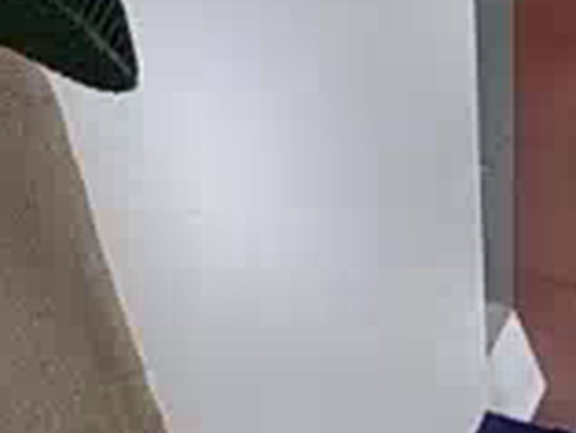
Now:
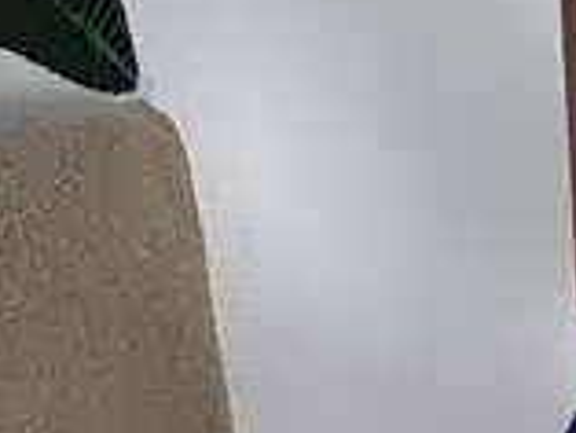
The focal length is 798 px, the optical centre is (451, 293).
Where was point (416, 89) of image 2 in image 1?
[327, 125]
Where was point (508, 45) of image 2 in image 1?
[421, 85]
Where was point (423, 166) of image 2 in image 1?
[332, 194]
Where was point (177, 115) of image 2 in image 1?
[92, 147]
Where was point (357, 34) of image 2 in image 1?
[270, 76]
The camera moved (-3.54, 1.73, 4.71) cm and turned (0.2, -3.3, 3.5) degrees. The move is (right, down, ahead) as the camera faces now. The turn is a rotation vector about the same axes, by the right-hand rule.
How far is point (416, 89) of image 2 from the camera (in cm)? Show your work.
Same point in image 1: (327, 125)
Lens distortion: small
Corrected for the turn = (327, 125) rotated by (-0.2, 3.3, -3.5) degrees = (364, 136)
Disparity in x = 364 − 416 = -52 px
Pixels from centre = 364 − 451 = -87 px
Depth = (focal length × move right − pixels from centre × move ahead) / disparity = (798 × (-3.54) − (-87) × 4.71) / (-52) = (-2824.92 − (-409.77)) / (-52) = -2415.15 / (-52) = 46.4 cm
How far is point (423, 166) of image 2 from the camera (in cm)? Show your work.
Same point in image 1: (332, 194)
Lens distortion: small
Corrected for the turn = (332, 194) rotated by (-0.2, 3.3, -3.5) degrees = (373, 204)
Disparity in x = 373 − 423 = -50 px
Pixels from centre = 373 − 451 = -78 px
Depth = (focal length × move right − pixels from centre × move ahead) / disparity = (798 × (-3.54) − (-78) × 4.71) / (-50) = (-2824.92 − (-367.38)) / (-50) = -2457.54 / (-50) = 49.2 cm
